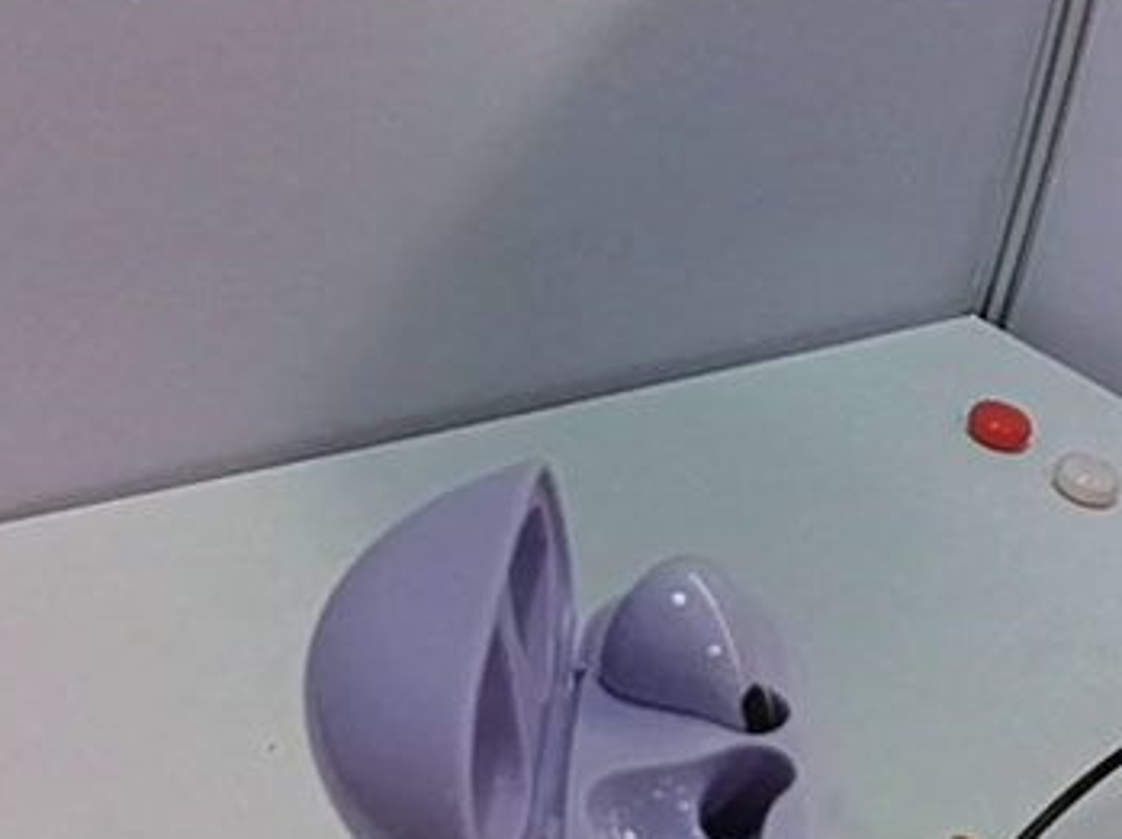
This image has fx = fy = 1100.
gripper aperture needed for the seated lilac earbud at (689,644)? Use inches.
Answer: 0.6 inches
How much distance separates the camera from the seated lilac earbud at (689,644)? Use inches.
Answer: 3.5 inches
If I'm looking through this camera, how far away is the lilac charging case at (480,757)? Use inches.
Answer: 2.8 inches
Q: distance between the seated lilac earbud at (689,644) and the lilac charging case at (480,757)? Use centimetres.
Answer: 2.4 centimetres
